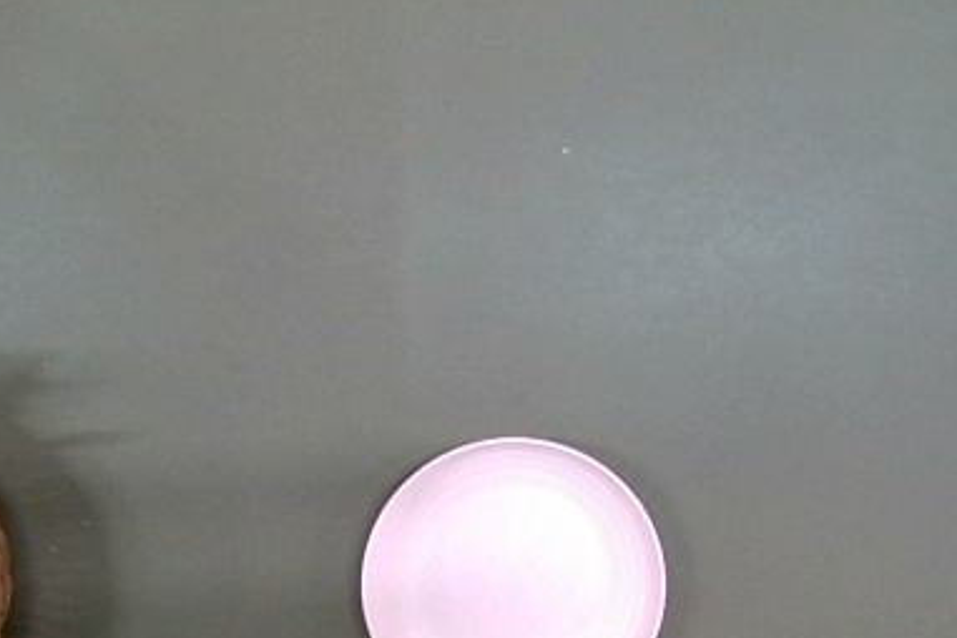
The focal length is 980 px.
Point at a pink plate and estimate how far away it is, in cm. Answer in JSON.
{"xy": [516, 556], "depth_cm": 64.3}
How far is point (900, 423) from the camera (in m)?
0.648
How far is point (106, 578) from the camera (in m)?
0.644
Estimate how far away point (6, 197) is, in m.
0.611
